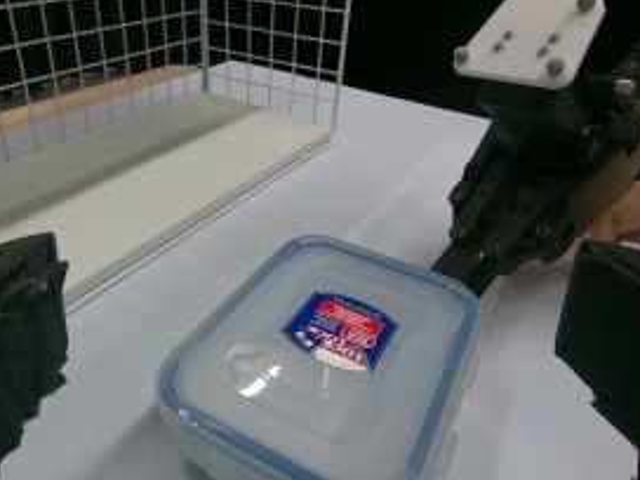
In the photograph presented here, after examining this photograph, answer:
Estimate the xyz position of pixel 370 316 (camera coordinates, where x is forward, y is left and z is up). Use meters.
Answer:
(0.207, -0.019, -0.030)

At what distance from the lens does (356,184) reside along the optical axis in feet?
1.371

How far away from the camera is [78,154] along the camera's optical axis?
1.261ft

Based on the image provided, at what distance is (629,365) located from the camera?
0.244 feet

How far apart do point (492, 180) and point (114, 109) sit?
14.24 inches

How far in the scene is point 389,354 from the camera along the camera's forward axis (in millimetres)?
192

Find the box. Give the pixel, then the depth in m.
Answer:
(318, 384), 0.176 m

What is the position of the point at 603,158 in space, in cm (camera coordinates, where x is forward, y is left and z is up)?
(23.7, -12.3, 3.6)

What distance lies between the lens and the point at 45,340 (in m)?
0.077

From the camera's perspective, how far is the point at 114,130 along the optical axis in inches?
16.87

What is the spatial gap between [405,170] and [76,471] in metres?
0.346

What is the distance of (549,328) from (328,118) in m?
0.311

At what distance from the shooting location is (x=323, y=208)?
0.381 meters

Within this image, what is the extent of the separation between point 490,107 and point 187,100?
0.349 meters

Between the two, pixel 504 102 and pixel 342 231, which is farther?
pixel 342 231

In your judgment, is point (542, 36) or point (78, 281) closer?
point (542, 36)

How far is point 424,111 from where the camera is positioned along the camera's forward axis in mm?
586

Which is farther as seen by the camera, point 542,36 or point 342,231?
point 342,231
